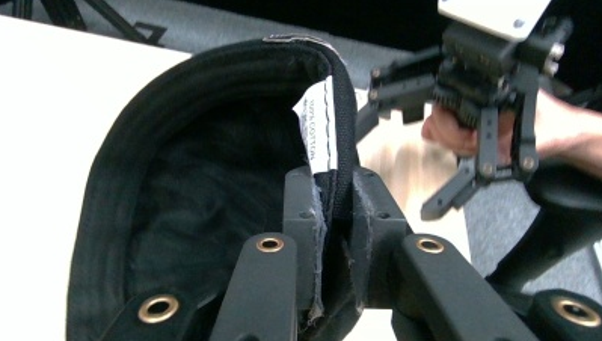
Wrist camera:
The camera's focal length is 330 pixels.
More than 600 millimetres between the camera and pixel [290, 18]? Reply YES or NO. -> YES
Given pixel [503, 221] and pixel [3, 275], return the one farther from the camera. -> pixel [503, 221]
Guess how far pixel [563, 106] is from the lens. -> 276 millimetres
How far apart are pixel [590, 278] and pixel [290, 18] in real space, point to point? -> 1457 millimetres
What depth does the camera see pixel [221, 21] at? -> 1637 millimetres
Is the camera closer to pixel [590, 278] than to pixel [62, 294]? Reply YES or NO. -> NO
